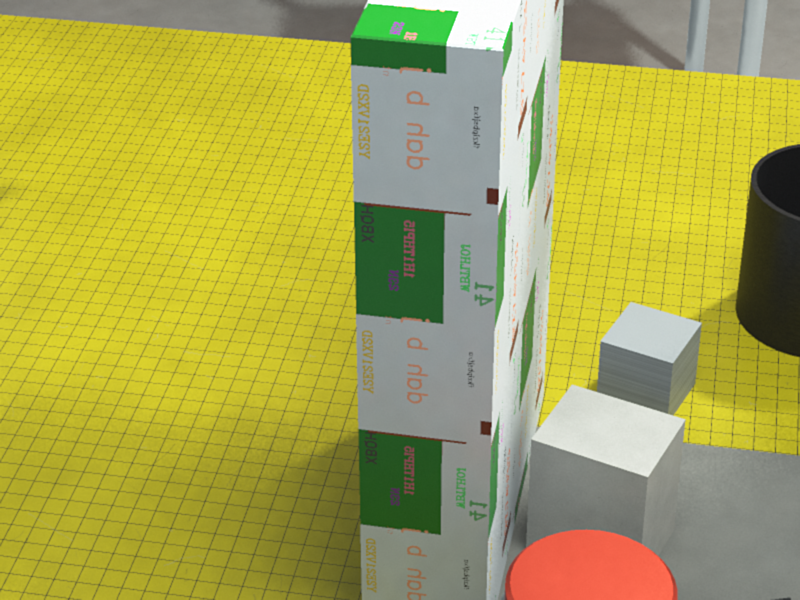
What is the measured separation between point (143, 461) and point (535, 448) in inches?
8.65

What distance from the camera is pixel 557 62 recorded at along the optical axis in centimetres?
88.8

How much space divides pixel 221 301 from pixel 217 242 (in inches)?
2.48

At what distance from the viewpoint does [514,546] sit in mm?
920

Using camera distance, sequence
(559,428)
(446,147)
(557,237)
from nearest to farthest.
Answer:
1. (446,147)
2. (559,428)
3. (557,237)

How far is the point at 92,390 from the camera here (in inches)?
40.46

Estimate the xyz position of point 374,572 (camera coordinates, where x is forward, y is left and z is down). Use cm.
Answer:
(84.1, 1.1, 12.1)

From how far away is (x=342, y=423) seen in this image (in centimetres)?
100.3

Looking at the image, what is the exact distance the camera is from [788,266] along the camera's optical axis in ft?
3.36

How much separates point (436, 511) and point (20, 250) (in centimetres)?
42.7

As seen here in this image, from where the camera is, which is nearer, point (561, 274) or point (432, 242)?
point (432, 242)

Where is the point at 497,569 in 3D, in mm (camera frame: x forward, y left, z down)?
(872, -45, 124)

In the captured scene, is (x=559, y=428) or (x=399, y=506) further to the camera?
(x=559, y=428)

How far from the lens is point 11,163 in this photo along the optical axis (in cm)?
122.6

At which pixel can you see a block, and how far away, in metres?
(605, 470), 0.865 metres

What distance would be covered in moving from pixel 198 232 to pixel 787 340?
361 millimetres

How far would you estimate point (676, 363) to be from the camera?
0.98 m

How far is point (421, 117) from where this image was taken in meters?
0.70
